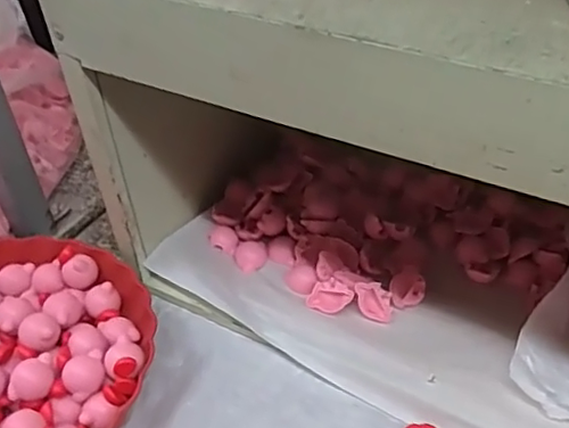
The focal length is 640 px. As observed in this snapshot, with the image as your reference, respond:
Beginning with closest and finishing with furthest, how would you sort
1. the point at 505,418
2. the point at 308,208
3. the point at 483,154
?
the point at 483,154 → the point at 505,418 → the point at 308,208

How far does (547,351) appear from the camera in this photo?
477 mm

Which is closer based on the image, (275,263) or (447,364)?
(447,364)

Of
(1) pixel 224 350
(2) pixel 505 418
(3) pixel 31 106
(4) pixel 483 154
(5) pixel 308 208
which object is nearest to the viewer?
(4) pixel 483 154

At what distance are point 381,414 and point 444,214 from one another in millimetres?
207

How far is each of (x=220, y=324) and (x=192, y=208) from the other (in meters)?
0.114

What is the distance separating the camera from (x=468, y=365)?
481 mm

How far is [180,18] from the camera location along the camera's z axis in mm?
353

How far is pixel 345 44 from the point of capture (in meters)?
0.312

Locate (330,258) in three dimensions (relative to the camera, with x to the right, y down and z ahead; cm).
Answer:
(4.0, 3.9, 54.3)

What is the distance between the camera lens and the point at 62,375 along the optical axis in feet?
1.491

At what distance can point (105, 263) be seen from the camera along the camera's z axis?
0.552 metres

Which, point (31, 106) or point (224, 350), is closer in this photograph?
point (224, 350)

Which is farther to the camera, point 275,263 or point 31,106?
point 31,106

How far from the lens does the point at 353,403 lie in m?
0.480

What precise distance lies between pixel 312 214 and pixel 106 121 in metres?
0.205

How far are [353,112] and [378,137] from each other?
1.8cm

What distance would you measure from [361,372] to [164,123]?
0.251m

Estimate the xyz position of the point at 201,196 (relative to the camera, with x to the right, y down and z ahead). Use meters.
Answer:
(-0.077, -0.016, 0.596)

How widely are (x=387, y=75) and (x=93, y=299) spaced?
0.338 metres

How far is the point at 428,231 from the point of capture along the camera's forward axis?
59.1 centimetres

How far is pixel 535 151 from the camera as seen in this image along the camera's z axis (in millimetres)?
294

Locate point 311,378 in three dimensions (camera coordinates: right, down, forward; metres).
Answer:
(0.021, 0.131, 0.502)
